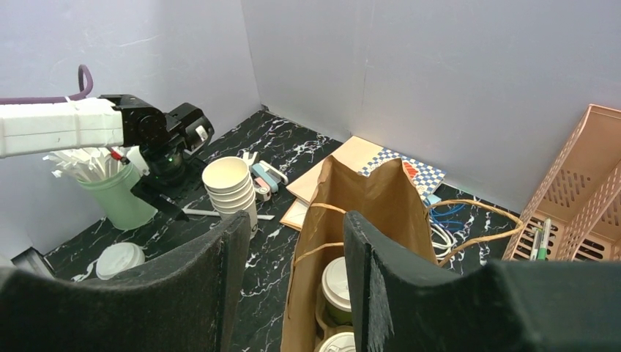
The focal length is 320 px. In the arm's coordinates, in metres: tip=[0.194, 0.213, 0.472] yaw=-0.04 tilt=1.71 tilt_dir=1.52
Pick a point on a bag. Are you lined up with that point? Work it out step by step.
Bag: at (380, 194)
Spot straight below the gripper: below the picture
Gap right in the picture ≈ 0.087 m
Gap up in the picture ≈ 0.198 m
Picture right, in the arm's axes = (cos(yaw), sin(yaw)) = (cos(-0.04), sin(-0.04)) = (0.999, -0.040)
Picture up, in the arm's axes = (-sin(yaw), cos(yaw)) = (0.040, 0.999)
Move = gap right × picture right + gap up × picture up = 0.087 × (0.999, -0.040) + 0.198 × (0.040, 0.999) = (0.095, 0.194) m
Goal = tip + move = (0.194, 0.213) + (0.095, 0.194) = (0.289, 0.407) m
Length of the move = √(0.095² + 0.194²) = 0.216 m
Lined up (within 0.02 m)? 0.216 ≥ 0.02, so no
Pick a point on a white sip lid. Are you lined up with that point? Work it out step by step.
White sip lid: at (335, 287)
Spot straight below the gripper: below the picture
Gap right in the picture ≈ 0.020 m
Gap up in the picture ≈ 0.143 m
Picture right, in the arm's axes = (cos(yaw), sin(yaw)) = (cos(-0.04), sin(-0.04)) = (0.999, -0.040)
Picture up, in the arm's axes = (-sin(yaw), cos(yaw)) = (0.040, 0.999)
Move = gap right × picture right + gap up × picture up = 0.020 × (0.999, -0.040) + 0.143 × (0.040, 0.999) = (0.026, 0.142) m
Goal = tip + move = (0.194, 0.213) + (0.026, 0.142) = (0.220, 0.355) m
Length of the move = √(0.026² + 0.142²) = 0.144 m
Lined up (within 0.02 m)? 0.144 ≥ 0.02, so no
